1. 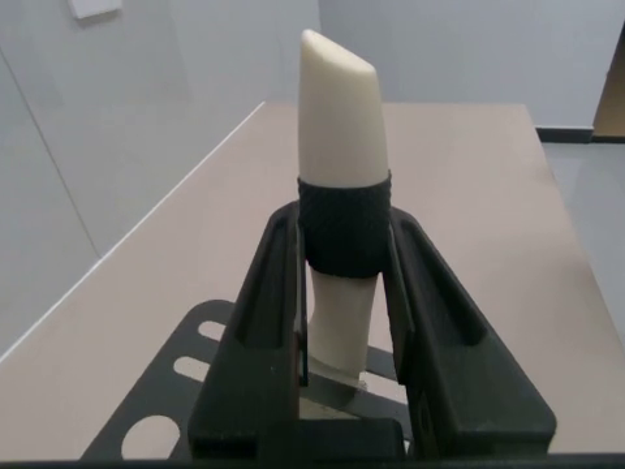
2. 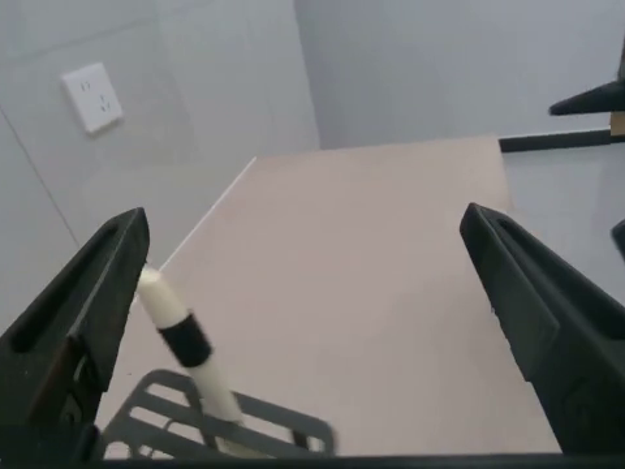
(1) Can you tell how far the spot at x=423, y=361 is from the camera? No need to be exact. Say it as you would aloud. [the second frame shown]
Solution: five hundred four millimetres
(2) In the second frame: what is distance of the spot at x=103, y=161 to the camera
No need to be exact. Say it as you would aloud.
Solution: six hundred twenty-eight millimetres
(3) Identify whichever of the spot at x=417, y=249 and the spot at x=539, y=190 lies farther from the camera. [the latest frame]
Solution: the spot at x=539, y=190
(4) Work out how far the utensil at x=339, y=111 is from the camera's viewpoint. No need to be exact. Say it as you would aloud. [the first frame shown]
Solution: ninety-three millimetres
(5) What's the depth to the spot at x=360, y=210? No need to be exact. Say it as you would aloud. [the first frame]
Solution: one hundred millimetres
